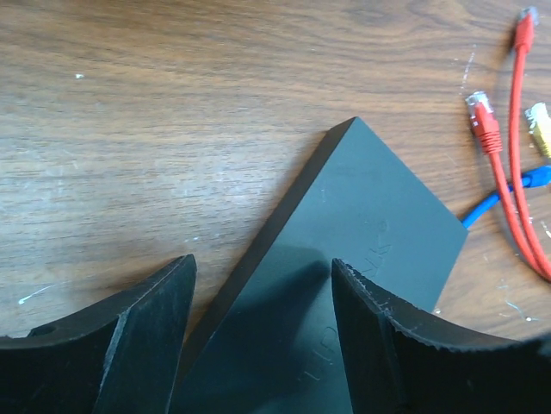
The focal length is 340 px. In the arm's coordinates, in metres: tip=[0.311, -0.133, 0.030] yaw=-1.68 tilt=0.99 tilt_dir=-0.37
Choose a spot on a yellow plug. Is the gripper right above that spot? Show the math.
Yellow plug: at (536, 116)
Going straight down, the gripper lands at: (262, 265)
Gap right in the picture ~ 0.236 m
Gap up in the picture ~ 0.111 m
Picture right, in the arm's axes = (cos(yaw), sin(yaw)) = (cos(-1.68), sin(-1.68)) = (-0.109, -0.994)
Picture up, in the arm's axes = (-sin(yaw), cos(yaw)) = (0.994, -0.109)
Move = gap right * picture right + gap up * picture up = 0.236 * (-0.109, -0.994) + 0.111 * (0.994, -0.109) = (0.085, -0.247) m
New position = tip + move = (0.311, -0.133) + (0.085, -0.247) = (0.396, -0.380) m
Length of the move = sqrt(0.085**2 + (-0.247)**2) = 0.261 m
Lined up (within 0.02 m)? 0.261 >= 0.02, so no
